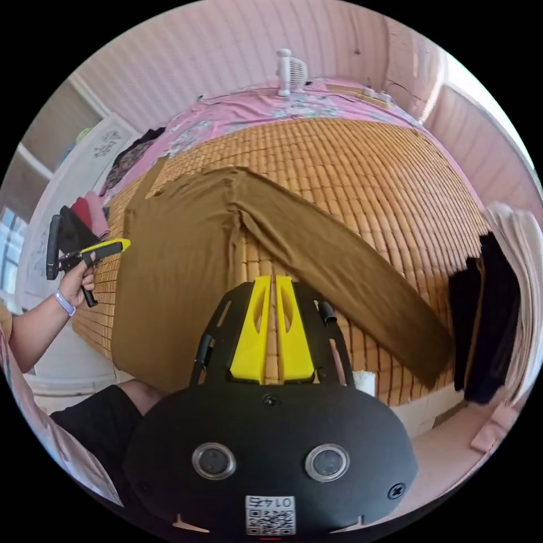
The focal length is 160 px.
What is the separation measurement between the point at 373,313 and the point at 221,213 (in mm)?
364

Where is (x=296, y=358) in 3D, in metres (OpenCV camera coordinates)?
(0.010, 0.035, 0.063)

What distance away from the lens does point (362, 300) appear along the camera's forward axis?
0.237 meters

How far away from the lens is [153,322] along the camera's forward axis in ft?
1.013

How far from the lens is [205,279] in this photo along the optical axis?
304 mm

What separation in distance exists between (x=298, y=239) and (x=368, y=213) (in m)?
0.152

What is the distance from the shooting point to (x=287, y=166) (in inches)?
13.11

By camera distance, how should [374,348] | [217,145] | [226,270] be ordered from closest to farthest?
1. [374,348]
2. [226,270]
3. [217,145]

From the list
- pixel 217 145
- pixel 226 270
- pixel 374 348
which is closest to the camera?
pixel 374 348

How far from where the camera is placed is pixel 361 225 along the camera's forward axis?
0.260m

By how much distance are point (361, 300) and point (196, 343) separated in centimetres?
31.4

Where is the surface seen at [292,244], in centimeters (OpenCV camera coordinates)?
(3.7, -6.1, 28.5)

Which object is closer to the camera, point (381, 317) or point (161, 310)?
point (381, 317)

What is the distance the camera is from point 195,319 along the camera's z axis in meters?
0.288

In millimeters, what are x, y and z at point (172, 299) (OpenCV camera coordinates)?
(-221, 49, 310)

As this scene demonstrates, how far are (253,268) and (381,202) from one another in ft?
0.980

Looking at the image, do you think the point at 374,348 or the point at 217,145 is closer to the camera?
the point at 374,348

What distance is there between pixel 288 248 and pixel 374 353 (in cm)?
23.6

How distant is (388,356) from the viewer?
20.2cm

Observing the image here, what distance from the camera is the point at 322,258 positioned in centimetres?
26.8

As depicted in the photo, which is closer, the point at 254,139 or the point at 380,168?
the point at 380,168

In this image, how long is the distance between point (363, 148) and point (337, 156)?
0.105 meters

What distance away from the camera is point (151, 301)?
1.060ft
